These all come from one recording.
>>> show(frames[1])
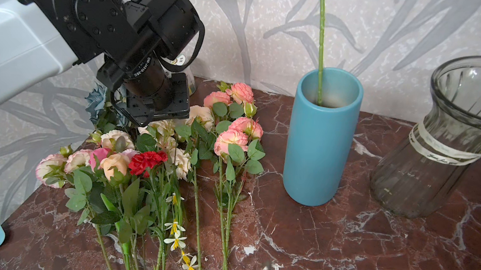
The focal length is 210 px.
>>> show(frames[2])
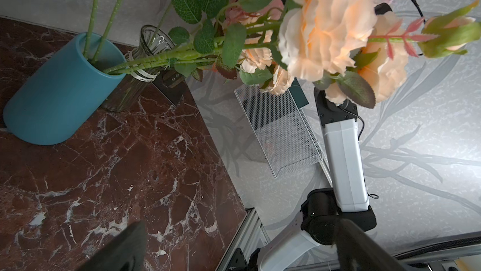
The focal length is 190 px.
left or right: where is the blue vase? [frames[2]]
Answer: left
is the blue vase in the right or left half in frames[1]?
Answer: right
